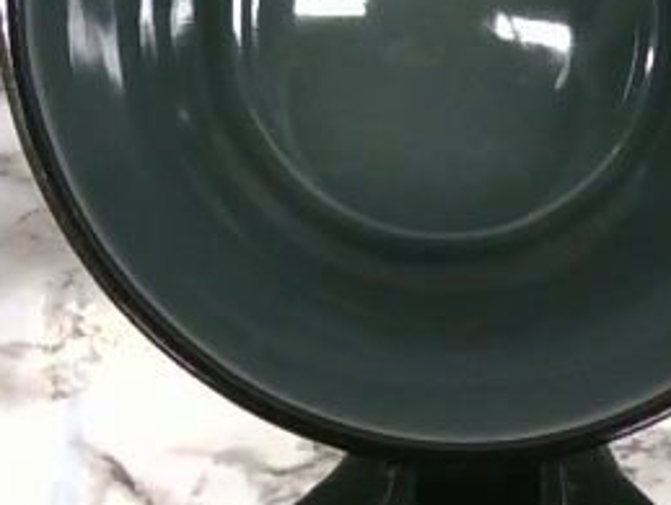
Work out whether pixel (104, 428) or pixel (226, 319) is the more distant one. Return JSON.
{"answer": "pixel (104, 428)"}
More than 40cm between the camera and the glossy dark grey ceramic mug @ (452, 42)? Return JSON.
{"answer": false}
